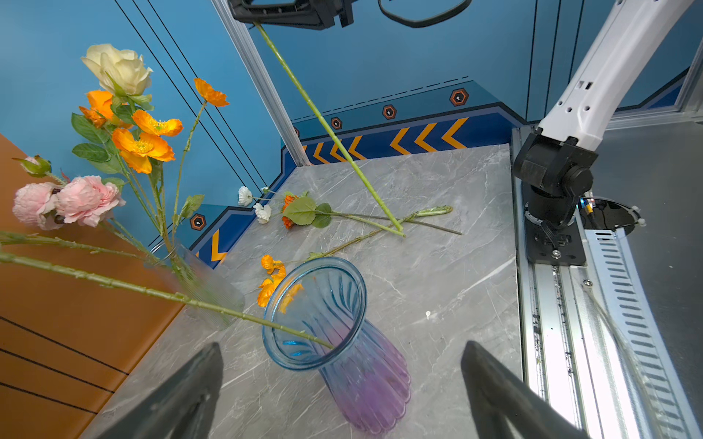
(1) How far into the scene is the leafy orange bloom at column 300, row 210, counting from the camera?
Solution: approx. 66.3 centimeters
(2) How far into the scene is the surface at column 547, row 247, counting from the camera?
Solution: approx. 39.8 centimeters
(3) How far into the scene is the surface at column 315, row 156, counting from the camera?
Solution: approx. 101.3 centimeters
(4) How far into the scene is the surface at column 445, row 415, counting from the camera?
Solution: approx. 30.6 centimeters
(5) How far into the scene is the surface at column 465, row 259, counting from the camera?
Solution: approx. 44.4 centimeters
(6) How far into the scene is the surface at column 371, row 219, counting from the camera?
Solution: approx. 60.9 centimeters
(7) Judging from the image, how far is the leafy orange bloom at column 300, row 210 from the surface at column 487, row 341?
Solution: approx. 48.2 centimeters
